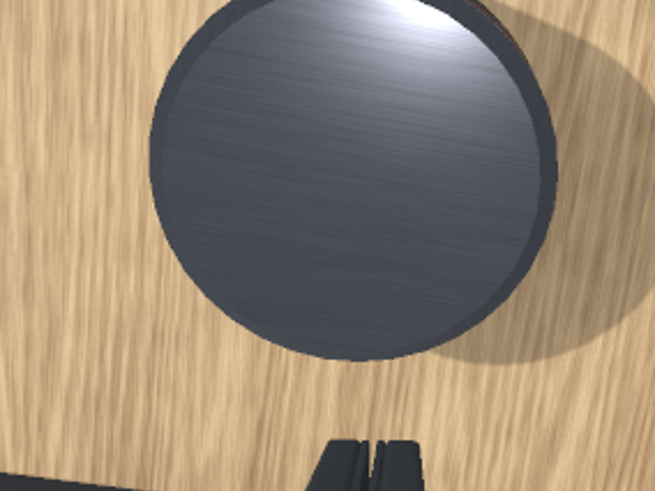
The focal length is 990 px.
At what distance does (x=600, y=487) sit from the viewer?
0.257 metres

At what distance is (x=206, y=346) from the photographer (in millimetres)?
257

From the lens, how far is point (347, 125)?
0.199 m

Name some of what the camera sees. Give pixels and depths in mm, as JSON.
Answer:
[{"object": "can", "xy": [354, 160], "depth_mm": 201}]

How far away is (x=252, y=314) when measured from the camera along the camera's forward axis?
21.4 cm
